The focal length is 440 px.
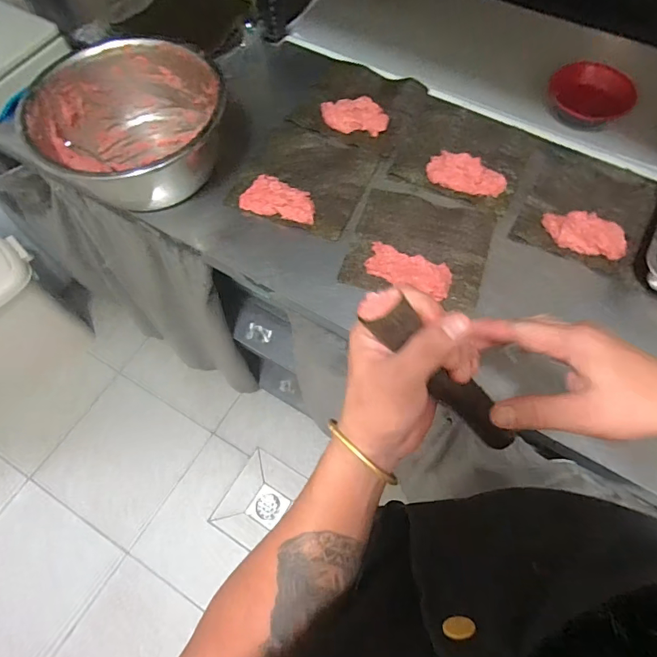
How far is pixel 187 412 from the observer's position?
1.40 metres

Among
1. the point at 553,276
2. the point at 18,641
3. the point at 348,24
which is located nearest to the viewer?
the point at 553,276

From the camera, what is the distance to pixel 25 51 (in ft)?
2.65

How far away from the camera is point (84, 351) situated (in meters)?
1.46

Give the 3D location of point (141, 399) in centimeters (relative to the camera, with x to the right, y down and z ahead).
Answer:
(-61.1, 23.5, 144.0)

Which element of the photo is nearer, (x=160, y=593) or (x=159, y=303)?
(x=159, y=303)

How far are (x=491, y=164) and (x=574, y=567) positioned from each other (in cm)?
63.6

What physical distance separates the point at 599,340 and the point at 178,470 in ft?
4.16

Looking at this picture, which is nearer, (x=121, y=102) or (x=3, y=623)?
(x=121, y=102)

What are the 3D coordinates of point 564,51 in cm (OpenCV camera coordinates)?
(45.2, -52.8, 84.8)

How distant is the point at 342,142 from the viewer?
761 mm

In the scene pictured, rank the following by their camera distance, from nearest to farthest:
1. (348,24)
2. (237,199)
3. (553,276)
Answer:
1. (553,276)
2. (237,199)
3. (348,24)

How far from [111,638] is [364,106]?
4.655 feet

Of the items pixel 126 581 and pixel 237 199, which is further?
pixel 126 581

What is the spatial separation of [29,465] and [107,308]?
53.1cm

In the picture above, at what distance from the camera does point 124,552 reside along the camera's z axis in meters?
1.22

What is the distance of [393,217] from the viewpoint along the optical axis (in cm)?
68.9

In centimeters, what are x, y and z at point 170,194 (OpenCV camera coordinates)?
(-24.8, -21.0, 70.2)

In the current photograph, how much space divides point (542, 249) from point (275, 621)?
1.932ft

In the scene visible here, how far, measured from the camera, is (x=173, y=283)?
36.05 inches

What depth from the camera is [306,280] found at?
0.64 m

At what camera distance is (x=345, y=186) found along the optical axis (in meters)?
0.71

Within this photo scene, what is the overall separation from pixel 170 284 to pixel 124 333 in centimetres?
66.5
